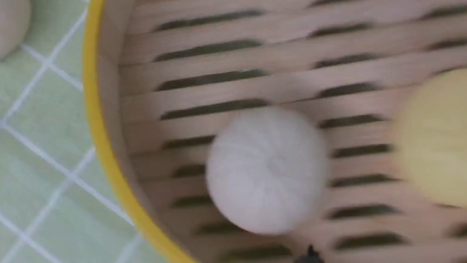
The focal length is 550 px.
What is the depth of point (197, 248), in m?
0.247
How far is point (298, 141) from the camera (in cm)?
22.6
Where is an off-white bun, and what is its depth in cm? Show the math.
Position in the image: (267, 171)
Endpoints: (257, 233), (277, 107)
Apparent span = √((277 - 257)² + (233 - 107)²) = 128 px
Physical span ≈ 5.3 cm
Depth = focal length · physical span / apparent span = 550 · 5.3 / 128 = 22.8 cm
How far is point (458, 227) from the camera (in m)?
0.242
